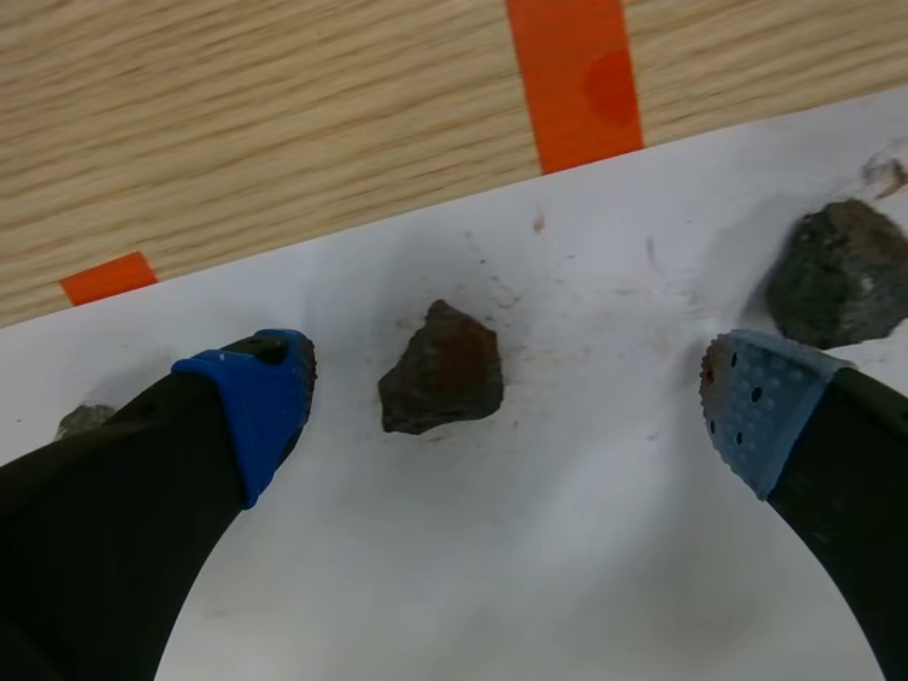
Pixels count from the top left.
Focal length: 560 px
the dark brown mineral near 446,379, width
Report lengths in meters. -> That'd be about 0.022 meters.
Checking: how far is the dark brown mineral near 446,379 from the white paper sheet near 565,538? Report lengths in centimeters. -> Roughly 6.0 centimeters in a straight line.
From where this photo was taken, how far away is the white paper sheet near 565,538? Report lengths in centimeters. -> That's 13.9 centimeters.
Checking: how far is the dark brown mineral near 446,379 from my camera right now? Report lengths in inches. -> Close to 4.2 inches.
